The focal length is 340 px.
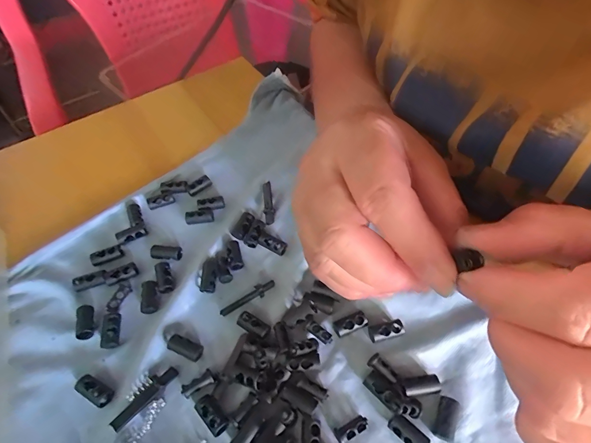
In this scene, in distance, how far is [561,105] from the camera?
145 mm

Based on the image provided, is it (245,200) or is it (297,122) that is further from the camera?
(297,122)

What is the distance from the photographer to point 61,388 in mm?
179

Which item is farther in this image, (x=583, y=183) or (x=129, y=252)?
(x=129, y=252)

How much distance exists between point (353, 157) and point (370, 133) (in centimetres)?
1.3

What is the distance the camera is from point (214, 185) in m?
0.255

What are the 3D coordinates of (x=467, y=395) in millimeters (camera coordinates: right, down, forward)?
(86, 87, 170)

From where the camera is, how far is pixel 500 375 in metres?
0.175

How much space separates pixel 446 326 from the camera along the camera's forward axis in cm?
18.6

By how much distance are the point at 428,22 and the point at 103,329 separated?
9.86 inches

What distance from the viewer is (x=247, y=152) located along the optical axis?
0.895 feet

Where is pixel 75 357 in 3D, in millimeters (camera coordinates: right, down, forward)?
(-122, 76, 188)

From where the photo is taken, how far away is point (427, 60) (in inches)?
7.71

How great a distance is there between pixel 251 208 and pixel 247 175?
0.115ft

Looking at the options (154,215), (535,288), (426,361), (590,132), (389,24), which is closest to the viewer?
(535,288)

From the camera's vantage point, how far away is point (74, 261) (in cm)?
22.2

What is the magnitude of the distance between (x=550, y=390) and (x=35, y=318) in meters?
0.248

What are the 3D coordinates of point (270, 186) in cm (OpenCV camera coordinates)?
(-1.9, -2.6, 25.0)

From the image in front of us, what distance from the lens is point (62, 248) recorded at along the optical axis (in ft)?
0.744

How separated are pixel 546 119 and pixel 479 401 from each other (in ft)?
0.450

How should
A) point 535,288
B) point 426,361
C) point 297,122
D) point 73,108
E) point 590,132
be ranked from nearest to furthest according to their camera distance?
point 535,288 → point 590,132 → point 426,361 → point 297,122 → point 73,108

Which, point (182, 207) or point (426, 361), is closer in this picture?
point (426, 361)

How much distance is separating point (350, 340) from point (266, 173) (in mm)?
136
